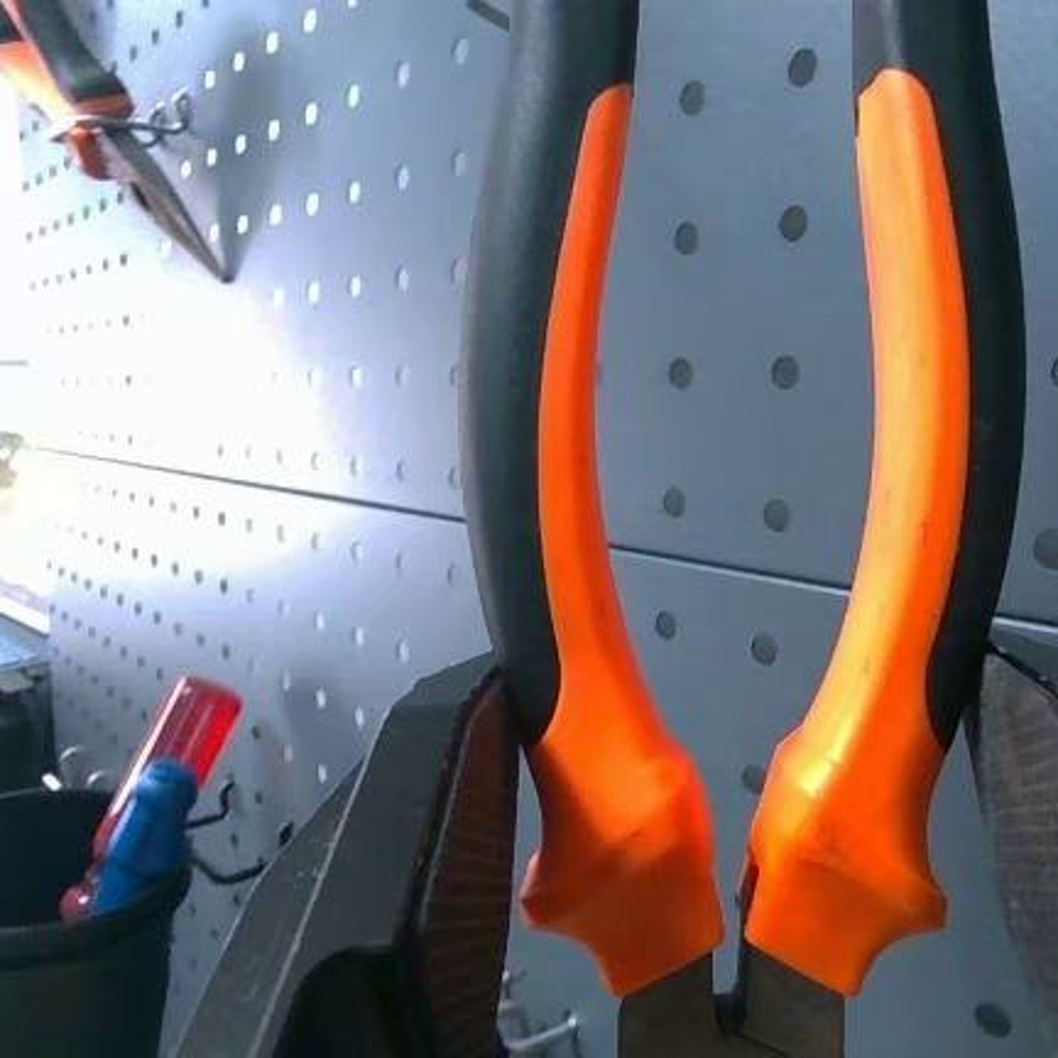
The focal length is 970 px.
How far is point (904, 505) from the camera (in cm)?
8.3
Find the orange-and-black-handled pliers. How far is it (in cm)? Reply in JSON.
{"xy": [33, 42], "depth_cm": 30.8}
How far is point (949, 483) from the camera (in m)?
0.082
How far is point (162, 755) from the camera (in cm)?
29.8
